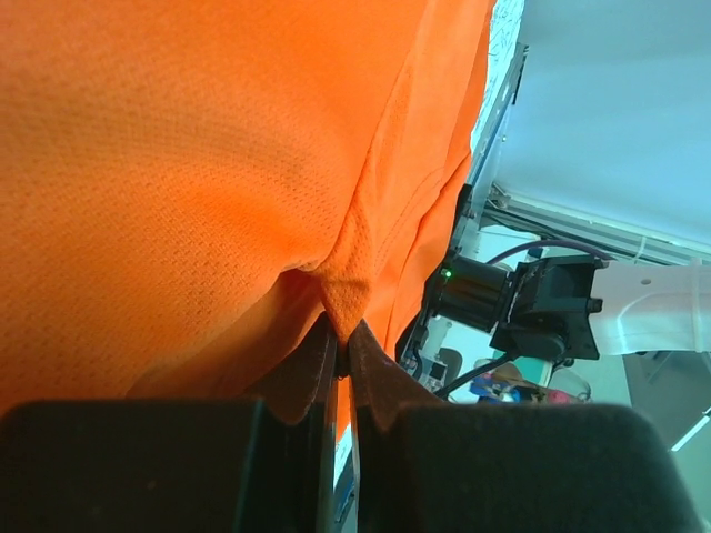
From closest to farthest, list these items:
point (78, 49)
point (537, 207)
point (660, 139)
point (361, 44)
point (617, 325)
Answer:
point (78, 49) < point (361, 44) < point (617, 325) < point (660, 139) < point (537, 207)

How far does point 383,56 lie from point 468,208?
1.147 feet

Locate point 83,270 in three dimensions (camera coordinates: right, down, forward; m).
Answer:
(-0.037, 0.000, 0.061)

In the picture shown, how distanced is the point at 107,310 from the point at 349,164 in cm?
7.6

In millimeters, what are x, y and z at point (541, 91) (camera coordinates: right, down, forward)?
(240, -220, 532)

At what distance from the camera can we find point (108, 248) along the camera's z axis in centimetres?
6.4

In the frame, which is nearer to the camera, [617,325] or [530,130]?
[617,325]

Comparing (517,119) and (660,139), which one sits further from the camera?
(517,119)

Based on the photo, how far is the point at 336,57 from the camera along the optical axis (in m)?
0.106

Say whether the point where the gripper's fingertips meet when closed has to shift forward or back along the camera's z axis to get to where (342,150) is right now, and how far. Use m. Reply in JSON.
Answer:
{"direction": "back", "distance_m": 0.033}

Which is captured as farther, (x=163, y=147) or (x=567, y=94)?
(x=567, y=94)

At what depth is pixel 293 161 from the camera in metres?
0.095

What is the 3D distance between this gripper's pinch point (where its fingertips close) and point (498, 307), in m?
0.278

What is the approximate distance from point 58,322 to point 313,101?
0.225ft

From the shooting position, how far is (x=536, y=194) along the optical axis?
28.00 inches

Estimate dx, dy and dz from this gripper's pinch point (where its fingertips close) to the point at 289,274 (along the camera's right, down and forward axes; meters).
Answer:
(-0.014, -0.017, -0.031)

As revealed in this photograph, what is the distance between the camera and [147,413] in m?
0.032

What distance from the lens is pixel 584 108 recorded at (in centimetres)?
52.8

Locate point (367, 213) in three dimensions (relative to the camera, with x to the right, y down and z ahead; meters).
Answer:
(0.006, -0.017, 0.134)

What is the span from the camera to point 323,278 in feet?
0.402

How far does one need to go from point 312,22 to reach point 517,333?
1.102 feet

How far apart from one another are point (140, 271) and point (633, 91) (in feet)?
1.902

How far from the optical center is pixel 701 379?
2.158ft

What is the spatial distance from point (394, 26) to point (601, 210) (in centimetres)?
66.4

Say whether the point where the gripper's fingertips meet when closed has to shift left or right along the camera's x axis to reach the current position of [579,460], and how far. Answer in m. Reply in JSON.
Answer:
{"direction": "right", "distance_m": 0.018}

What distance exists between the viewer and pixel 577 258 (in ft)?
1.236

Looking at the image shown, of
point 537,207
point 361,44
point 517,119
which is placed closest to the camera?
point 361,44
